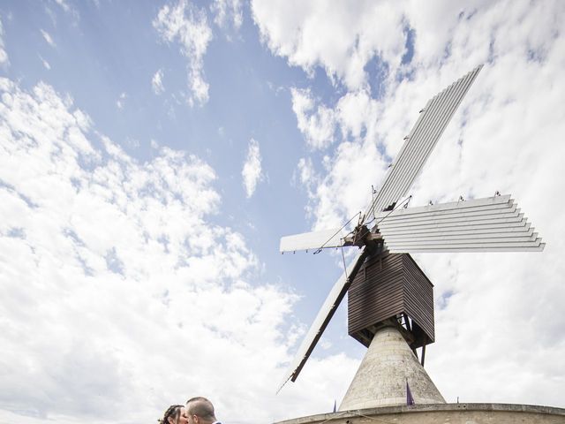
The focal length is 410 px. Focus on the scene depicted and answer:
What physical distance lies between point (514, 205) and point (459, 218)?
1699 mm

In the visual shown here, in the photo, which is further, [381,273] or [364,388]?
[381,273]

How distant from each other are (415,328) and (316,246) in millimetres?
5898

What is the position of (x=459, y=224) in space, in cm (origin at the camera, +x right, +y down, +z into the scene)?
(543, 39, 1253)

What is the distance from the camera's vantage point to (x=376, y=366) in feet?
45.2

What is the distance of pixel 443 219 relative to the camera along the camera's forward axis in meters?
13.0

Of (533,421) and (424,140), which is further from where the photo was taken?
(424,140)

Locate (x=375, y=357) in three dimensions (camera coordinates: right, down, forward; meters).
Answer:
(3.24, 5.06, 14.23)

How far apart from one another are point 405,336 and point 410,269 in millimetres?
2563

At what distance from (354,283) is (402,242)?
3.96 metres

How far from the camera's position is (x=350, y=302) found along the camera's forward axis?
17.4 metres

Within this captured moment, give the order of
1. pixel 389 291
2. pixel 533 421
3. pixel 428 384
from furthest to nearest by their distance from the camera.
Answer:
pixel 389 291, pixel 428 384, pixel 533 421

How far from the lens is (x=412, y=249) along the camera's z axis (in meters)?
13.8

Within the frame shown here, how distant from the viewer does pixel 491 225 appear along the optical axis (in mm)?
11508

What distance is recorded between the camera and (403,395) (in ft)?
40.2

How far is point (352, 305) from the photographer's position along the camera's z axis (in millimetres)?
17172

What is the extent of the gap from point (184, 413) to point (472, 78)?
17.0 meters

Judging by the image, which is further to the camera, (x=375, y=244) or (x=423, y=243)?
(x=375, y=244)

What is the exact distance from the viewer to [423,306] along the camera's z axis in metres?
16.3

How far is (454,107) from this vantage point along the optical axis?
1666 centimetres

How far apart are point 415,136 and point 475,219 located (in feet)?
22.7

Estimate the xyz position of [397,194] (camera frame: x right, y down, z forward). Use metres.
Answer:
(4.80, -0.72, 17.03)

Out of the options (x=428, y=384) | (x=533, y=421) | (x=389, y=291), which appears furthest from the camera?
(x=389, y=291)
